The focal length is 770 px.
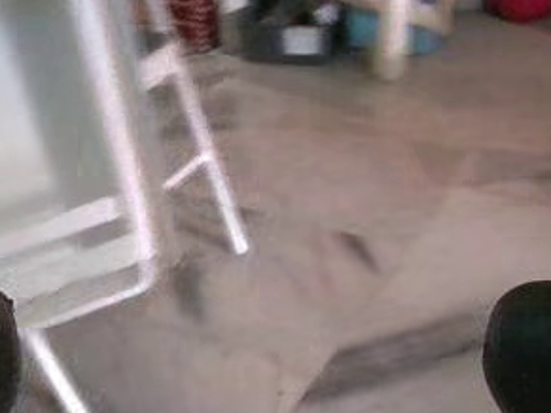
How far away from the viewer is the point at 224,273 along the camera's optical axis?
1215 millimetres

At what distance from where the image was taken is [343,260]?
1223 mm

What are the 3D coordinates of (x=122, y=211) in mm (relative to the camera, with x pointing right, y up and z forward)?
(-146, -6, 730)

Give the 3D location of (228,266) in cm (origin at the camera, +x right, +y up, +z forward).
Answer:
(-7.5, -9.9, 122.7)

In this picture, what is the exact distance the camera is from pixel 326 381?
1031mm

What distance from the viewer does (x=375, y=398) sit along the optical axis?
1005 millimetres

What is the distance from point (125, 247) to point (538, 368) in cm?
68.0

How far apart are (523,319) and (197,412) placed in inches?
37.40

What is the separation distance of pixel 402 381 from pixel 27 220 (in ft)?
1.787

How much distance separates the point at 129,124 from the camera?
2.379 feet

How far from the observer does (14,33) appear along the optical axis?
26.07 inches

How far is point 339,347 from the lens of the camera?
1.078m

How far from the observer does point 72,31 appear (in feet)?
2.066

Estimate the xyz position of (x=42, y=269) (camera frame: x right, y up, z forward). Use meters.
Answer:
(-0.226, -0.063, 0.731)

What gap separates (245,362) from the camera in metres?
1.064

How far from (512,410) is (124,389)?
99.3cm
